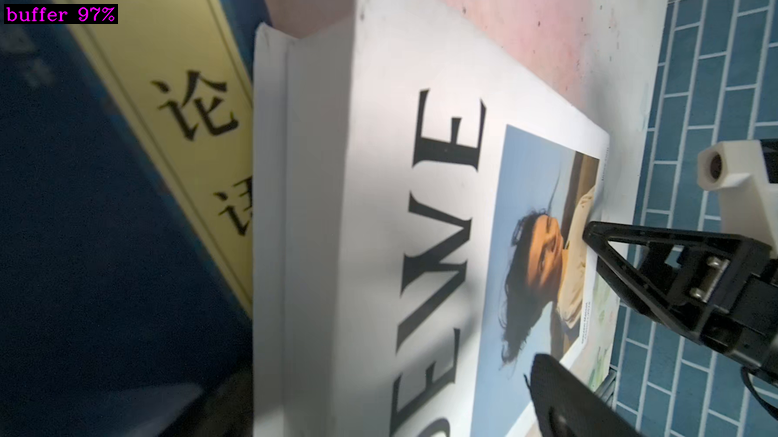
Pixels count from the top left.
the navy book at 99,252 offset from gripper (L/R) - 0.065 metres to the left
